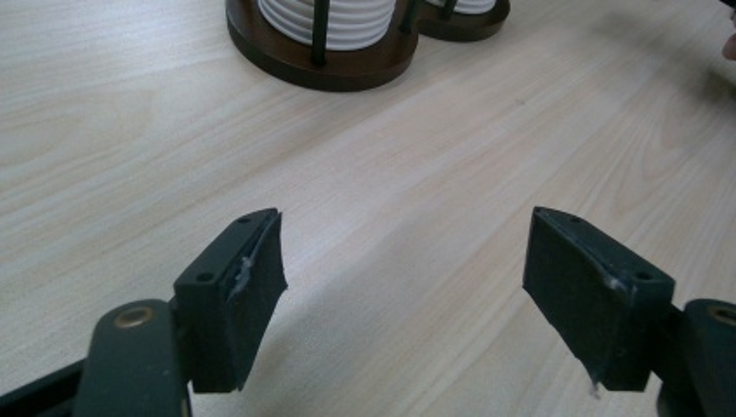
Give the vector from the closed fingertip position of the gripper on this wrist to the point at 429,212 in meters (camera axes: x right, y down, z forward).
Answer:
(0.017, -0.006, 0.053)

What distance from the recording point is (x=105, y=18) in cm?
18.4

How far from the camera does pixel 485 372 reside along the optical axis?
13.4 cm

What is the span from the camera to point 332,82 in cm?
18.8

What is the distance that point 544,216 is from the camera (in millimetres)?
89

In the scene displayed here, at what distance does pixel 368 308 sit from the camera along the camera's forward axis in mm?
137

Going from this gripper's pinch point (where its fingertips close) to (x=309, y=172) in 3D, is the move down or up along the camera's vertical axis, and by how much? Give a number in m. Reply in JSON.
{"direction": "up", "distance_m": 0.023}

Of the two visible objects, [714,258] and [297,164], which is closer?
[297,164]

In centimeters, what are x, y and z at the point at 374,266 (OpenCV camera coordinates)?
(0.2, 2.2, 14.6)

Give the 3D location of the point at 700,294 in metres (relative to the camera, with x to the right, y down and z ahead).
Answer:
(0.160, 0.041, 0.180)

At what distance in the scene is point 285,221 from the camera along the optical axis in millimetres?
148

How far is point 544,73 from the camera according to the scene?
0.252m

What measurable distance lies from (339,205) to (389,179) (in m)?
0.028

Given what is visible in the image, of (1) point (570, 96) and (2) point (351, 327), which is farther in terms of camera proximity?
(1) point (570, 96)

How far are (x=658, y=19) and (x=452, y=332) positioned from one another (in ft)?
1.312

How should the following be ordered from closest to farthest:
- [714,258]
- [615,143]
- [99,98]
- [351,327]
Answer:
[351,327]
[99,98]
[714,258]
[615,143]

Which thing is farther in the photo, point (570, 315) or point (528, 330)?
point (528, 330)

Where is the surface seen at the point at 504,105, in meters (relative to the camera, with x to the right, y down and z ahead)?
(0.080, -0.061, 0.222)

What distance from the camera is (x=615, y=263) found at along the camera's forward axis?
0.069m

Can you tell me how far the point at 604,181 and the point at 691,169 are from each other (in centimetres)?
7.8

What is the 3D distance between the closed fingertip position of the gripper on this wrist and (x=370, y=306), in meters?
0.038

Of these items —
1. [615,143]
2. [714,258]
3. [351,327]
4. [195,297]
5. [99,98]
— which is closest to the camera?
[195,297]

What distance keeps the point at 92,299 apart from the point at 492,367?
136 mm

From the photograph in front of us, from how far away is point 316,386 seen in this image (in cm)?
11.9

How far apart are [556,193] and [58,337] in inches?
8.26

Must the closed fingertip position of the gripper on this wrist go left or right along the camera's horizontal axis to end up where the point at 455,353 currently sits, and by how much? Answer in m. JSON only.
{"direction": "right", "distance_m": 0.022}

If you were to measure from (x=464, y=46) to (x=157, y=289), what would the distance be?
8.85 inches
